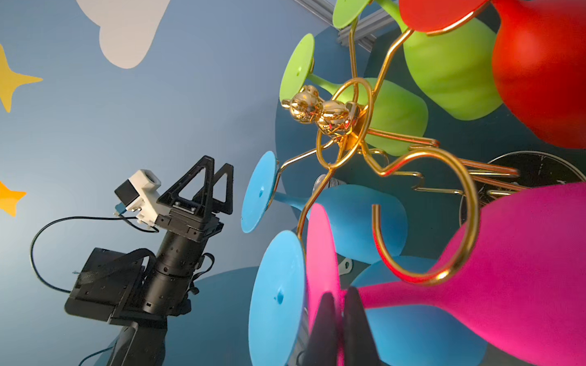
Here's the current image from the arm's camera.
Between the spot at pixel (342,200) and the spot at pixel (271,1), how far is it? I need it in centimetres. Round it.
Somewhere around 62cm.

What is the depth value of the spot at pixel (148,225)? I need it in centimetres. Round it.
Looks like 45cm.

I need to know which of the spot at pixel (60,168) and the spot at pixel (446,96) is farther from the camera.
The spot at pixel (60,168) is further.

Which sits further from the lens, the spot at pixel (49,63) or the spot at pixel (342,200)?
the spot at pixel (49,63)

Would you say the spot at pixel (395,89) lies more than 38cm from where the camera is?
no

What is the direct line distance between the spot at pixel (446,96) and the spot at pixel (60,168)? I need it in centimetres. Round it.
73cm

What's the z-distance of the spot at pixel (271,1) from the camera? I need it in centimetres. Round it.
Roughly 69cm.

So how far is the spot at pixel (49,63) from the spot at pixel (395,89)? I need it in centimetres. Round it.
roughly 67cm

